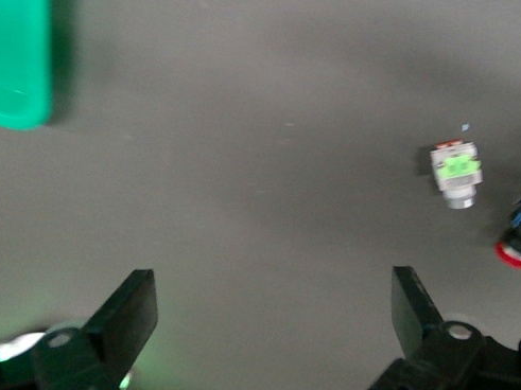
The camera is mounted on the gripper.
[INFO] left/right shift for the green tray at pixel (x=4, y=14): 10 inches to the left.
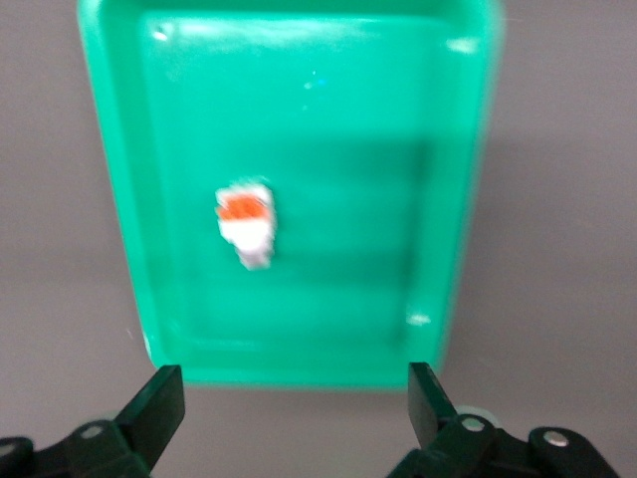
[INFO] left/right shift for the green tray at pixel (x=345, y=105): 1 inch to the right.
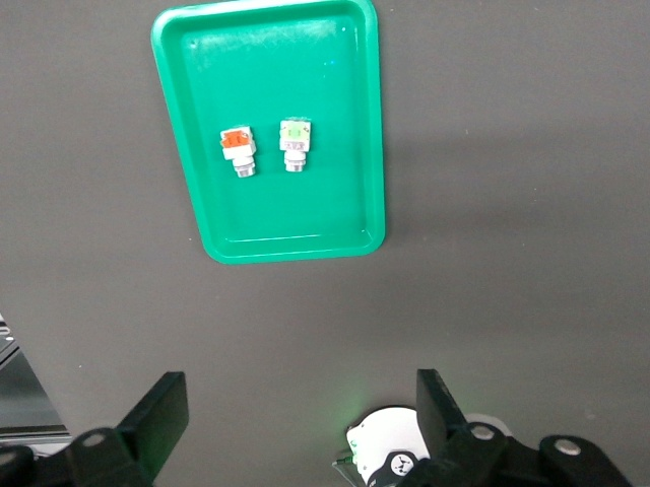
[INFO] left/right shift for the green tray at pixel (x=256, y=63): 3 inches to the left.
